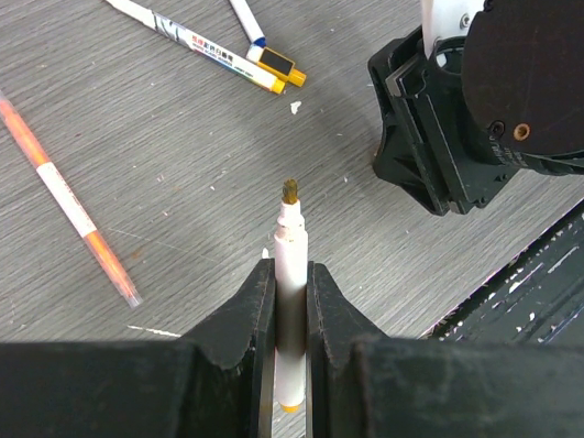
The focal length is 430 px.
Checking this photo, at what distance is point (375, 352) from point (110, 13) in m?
0.31

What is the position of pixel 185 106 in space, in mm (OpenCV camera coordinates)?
(-71, -75, 286)

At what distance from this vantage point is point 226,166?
11.41 inches

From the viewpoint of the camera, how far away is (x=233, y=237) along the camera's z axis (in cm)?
28.7

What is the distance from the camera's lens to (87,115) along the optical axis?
0.884ft

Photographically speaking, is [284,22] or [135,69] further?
[284,22]

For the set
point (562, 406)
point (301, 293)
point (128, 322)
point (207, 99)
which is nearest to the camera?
point (562, 406)

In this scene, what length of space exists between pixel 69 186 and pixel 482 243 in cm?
29.8

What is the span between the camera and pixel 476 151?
0.688ft

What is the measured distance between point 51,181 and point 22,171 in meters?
0.02

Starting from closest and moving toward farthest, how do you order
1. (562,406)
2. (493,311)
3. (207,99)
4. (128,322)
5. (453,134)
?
1. (562,406)
2. (453,134)
3. (128,322)
4. (207,99)
5. (493,311)

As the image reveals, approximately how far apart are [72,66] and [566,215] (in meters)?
0.40

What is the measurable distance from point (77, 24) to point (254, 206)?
6.34 inches

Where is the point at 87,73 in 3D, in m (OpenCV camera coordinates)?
(-0.129, -0.092, 0.272)

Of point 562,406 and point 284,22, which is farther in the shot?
point 284,22

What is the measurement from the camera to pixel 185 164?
0.928 ft

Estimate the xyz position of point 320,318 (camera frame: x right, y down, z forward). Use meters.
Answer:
(0.006, 0.022, 0.094)

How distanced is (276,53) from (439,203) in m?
0.15

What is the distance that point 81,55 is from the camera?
0.892 feet

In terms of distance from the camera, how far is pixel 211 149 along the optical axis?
0.29 meters

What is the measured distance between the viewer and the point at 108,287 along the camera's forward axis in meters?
0.26

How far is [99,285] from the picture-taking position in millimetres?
263

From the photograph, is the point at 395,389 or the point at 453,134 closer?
the point at 395,389
